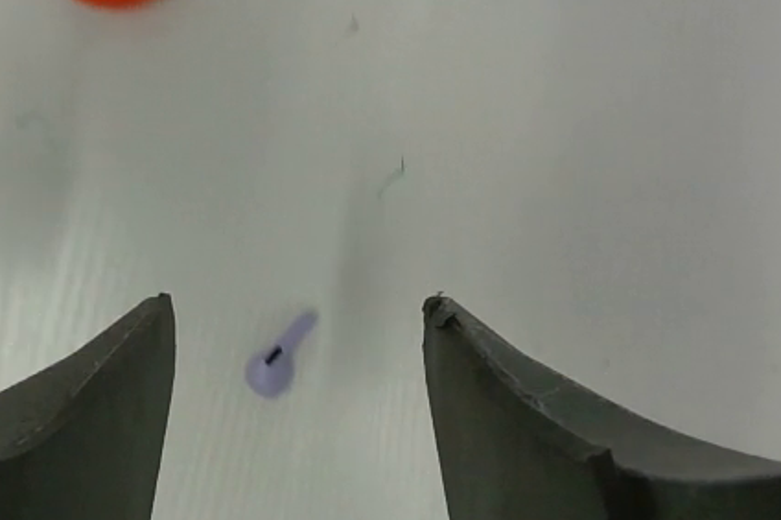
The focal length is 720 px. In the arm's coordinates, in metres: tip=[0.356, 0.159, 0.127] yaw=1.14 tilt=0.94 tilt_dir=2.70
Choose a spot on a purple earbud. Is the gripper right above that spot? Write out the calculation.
Purple earbud: at (273, 369)
Going straight down, the gripper lands at: (294, 292)
Error right in the image ≈ -0.008 m
Error up in the image ≈ -0.028 m
Image right, in the arm's axes = (cos(yaw), sin(yaw)) = (cos(1.14), sin(1.14)) = (0.418, 0.909)
Image up, in the arm's axes = (-sin(yaw), cos(yaw)) = (-0.909, 0.418)
Move = error right × image right + error up × image up = -0.008 × (0.418, 0.909) + (-0.028) × (-0.909, 0.418) = (0.022, -0.019) m
Goal = tip + move = (0.356, 0.159) + (0.022, -0.019) = (0.378, 0.140) m
Distance to move = √(0.022² + (-0.019)²) = 0.029 m
Lined up (within 0.02 m)? 0.029 ≥ 0.02, so no
